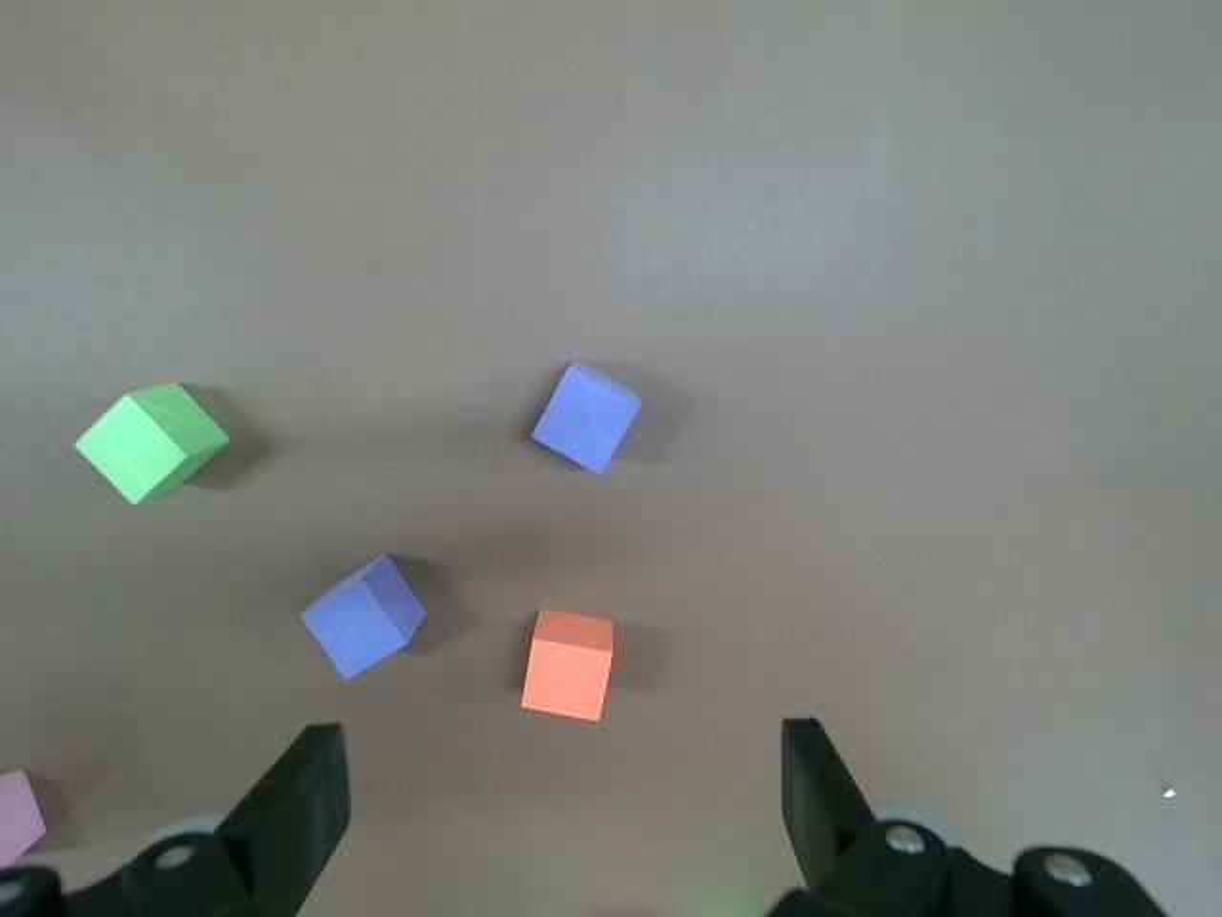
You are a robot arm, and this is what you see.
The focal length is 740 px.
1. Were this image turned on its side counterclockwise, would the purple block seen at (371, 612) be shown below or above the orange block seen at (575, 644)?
below
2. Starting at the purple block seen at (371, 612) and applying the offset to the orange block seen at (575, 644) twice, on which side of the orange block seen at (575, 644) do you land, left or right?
right
